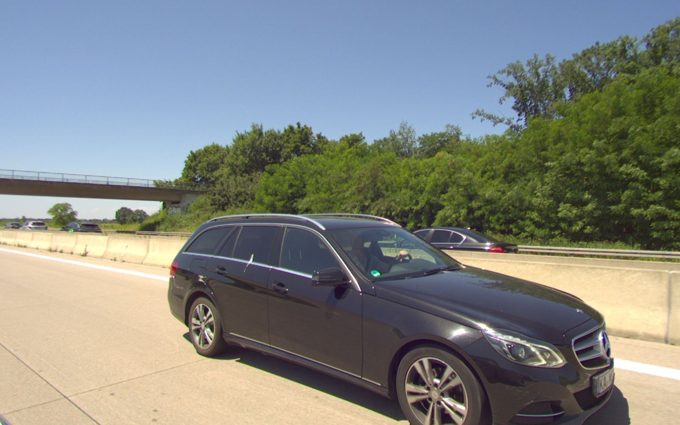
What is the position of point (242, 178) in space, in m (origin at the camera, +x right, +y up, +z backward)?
(-13.48, 4.66, -61.88)

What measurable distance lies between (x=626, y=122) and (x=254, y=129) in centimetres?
5128

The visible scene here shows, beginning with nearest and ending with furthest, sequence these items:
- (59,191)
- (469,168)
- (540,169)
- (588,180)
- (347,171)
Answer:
(588,180) < (540,169) < (469,168) < (347,171) < (59,191)

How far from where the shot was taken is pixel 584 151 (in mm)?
24653

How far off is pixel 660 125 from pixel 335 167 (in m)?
27.8

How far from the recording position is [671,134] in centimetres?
2372

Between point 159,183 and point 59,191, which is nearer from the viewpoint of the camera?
point 59,191

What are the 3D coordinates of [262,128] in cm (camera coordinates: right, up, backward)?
(-1147, 1214, -6599)

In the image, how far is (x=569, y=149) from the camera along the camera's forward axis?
25.9 meters

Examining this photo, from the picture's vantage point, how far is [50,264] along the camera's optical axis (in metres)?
15.2

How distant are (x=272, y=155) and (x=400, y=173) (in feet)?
92.4

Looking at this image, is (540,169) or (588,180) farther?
(540,169)

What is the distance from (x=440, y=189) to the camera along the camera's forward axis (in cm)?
3445

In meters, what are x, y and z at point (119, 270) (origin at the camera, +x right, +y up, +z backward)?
(-6.39, -1.65, -12.98)

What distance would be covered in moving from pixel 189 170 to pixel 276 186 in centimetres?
3592

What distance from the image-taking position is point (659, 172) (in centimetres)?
2377

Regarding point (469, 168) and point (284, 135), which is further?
point (284, 135)

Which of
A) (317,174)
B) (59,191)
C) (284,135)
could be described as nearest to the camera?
(317,174)

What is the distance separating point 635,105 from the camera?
26.2m

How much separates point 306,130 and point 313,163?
92.9ft

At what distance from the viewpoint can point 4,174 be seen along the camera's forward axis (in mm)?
53151

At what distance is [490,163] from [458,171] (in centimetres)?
388

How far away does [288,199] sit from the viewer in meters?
48.5
